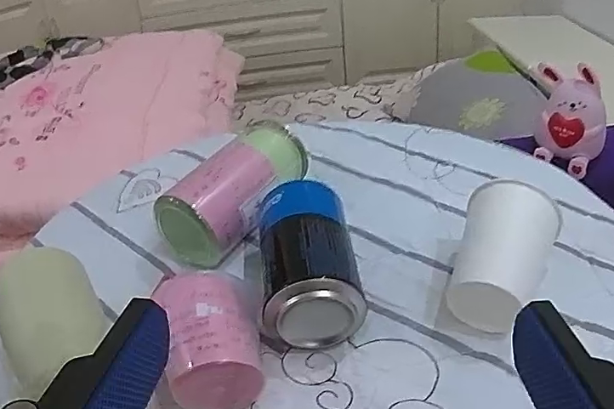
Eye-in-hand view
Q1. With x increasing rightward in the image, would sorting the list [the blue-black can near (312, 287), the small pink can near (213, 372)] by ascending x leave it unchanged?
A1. no

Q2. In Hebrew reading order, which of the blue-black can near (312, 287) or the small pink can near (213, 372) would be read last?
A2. the small pink can

